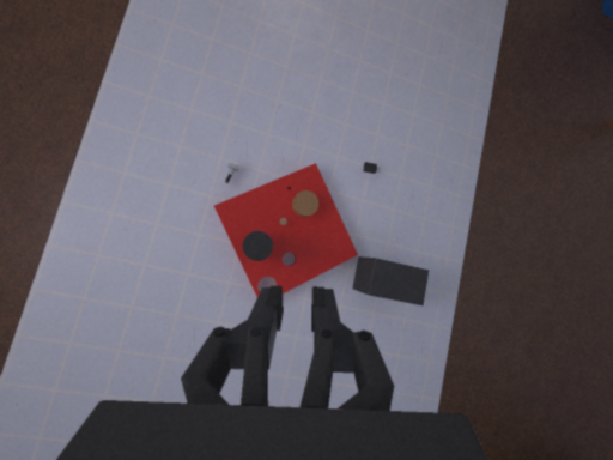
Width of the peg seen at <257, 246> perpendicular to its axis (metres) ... 0.034
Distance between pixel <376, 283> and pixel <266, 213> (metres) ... 0.166
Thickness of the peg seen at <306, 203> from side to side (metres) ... 0.033
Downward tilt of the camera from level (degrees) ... 77
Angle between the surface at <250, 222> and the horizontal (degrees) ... 0
